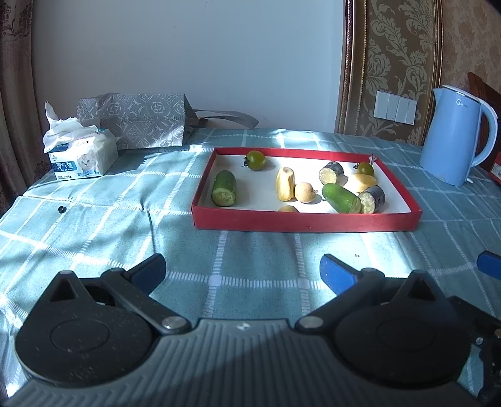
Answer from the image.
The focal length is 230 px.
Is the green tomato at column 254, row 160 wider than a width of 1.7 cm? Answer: yes
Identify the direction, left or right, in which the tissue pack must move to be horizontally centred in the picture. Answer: right
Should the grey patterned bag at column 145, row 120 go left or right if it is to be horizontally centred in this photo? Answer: right
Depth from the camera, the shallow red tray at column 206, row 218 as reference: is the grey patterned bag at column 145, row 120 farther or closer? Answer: farther
